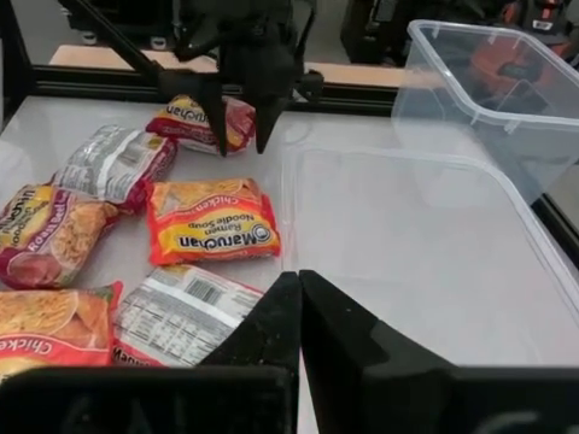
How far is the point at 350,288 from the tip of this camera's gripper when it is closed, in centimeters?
31.1

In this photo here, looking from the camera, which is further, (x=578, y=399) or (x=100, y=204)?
(x=100, y=204)

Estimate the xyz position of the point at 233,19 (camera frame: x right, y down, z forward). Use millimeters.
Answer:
(-52, -183, 357)

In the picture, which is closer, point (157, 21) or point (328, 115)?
point (328, 115)

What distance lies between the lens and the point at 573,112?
1.570 ft

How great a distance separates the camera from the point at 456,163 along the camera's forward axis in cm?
34.6

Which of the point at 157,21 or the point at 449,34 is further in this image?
the point at 157,21

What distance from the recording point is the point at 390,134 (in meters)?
0.62

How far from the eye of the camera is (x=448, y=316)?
1.330ft

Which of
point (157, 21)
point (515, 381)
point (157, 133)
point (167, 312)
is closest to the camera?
point (515, 381)

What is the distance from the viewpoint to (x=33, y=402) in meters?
0.03

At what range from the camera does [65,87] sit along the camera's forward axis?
55.5 cm

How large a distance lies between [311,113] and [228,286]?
37.4 cm

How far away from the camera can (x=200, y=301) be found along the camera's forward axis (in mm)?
329

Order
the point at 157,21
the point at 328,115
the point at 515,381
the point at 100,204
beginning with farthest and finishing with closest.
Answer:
1. the point at 157,21
2. the point at 328,115
3. the point at 100,204
4. the point at 515,381

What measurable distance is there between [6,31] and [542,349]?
727 millimetres

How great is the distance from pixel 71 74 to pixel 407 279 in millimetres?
567

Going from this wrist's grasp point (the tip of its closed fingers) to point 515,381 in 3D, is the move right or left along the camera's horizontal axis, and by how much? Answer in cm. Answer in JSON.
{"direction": "right", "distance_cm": 1.8}

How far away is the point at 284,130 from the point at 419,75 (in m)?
0.20

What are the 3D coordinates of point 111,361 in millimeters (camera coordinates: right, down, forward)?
(-141, 114, 296)

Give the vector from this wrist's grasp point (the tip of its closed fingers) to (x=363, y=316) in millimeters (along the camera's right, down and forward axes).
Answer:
(13, 1, -33)

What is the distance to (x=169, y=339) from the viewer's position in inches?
11.97

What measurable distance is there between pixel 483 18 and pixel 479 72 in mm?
2929

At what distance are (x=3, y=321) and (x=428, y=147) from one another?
496mm

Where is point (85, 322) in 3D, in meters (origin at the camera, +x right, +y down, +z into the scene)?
(-0.161, 0.083, 0.294)

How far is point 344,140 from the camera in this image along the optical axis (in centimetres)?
59.1

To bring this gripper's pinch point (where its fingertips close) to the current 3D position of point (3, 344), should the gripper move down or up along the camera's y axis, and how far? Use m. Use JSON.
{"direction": "down", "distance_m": 0.076}
